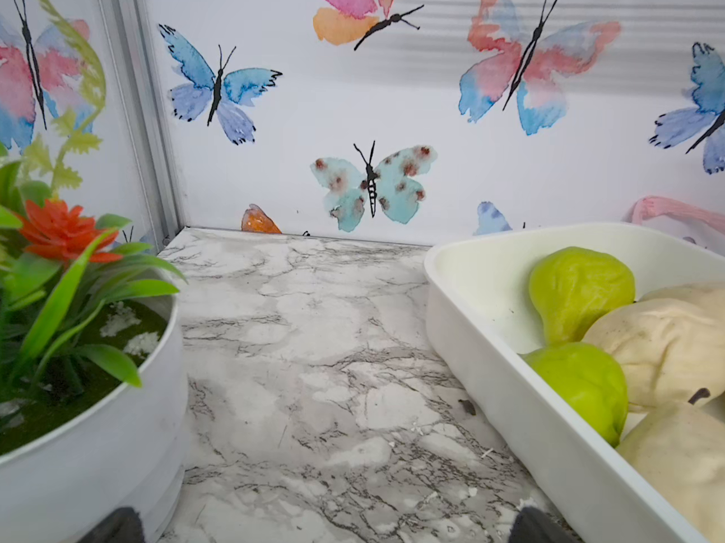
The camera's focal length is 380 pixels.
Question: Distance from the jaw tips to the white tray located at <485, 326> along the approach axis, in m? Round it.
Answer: Close to 0.13 m.

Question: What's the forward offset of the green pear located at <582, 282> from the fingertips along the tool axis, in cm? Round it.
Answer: The green pear located at <582, 282>: 20 cm.

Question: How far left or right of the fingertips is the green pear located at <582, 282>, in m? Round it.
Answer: 0.20 m to the right, more or less.

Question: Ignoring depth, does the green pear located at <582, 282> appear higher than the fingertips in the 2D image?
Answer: Yes.

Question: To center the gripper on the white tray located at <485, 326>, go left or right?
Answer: The white tray located at <485, 326>? right.

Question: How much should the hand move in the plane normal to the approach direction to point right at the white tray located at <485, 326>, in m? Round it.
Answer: It's 0.10 m to the right and 0.02 m down in the gripper's frame.

